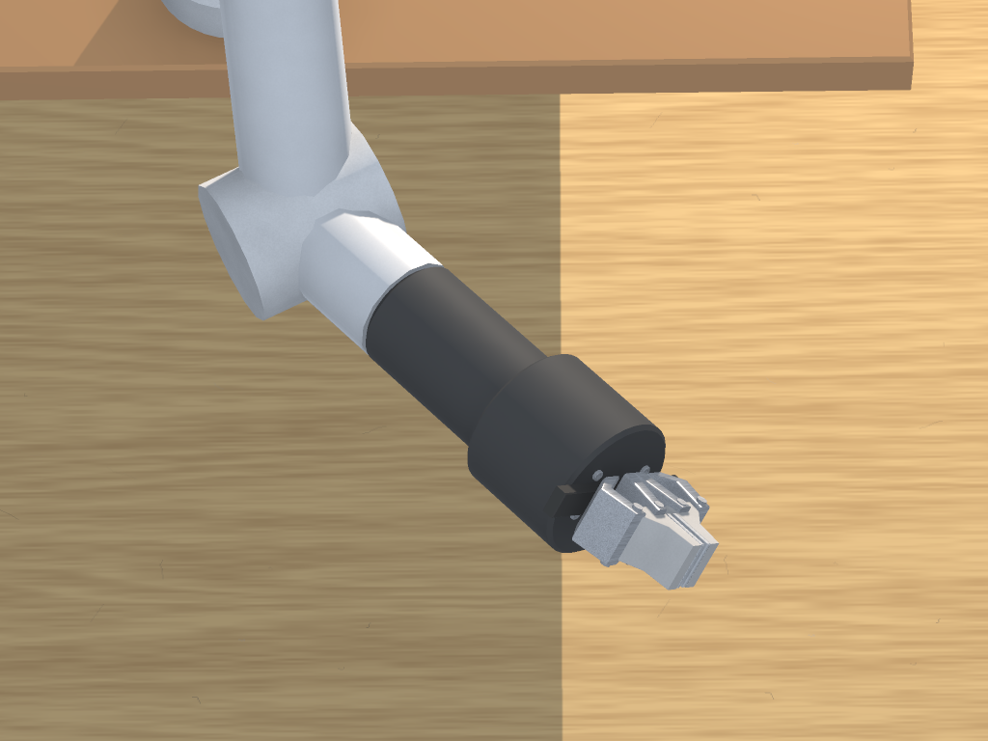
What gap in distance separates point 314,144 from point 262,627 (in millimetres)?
884

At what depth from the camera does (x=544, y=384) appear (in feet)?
6.050

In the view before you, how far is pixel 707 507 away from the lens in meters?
1.852

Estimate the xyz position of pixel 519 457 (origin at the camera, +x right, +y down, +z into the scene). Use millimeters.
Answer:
(11, 36, 1837)

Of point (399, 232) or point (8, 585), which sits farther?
point (8, 585)

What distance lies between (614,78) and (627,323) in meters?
0.709

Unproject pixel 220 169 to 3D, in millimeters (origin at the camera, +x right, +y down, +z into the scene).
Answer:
(-180, -132, 2903)

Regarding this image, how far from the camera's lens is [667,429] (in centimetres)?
280.5

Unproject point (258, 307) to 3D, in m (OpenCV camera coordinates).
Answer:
(-0.104, -0.028, 1.936)

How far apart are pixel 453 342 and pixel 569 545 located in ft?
0.328

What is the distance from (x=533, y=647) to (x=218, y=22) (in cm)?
71.7

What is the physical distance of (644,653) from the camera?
8.967 ft

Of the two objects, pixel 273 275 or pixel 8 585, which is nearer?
pixel 273 275

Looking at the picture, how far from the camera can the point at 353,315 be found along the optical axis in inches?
74.79

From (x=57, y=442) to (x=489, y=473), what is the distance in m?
1.000

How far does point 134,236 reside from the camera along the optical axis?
9.453 ft

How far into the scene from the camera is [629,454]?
1.843 meters

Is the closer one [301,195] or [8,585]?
[301,195]

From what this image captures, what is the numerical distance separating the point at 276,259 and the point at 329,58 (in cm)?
9.0

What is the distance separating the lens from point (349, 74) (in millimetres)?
2139

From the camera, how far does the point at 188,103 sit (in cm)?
292.8
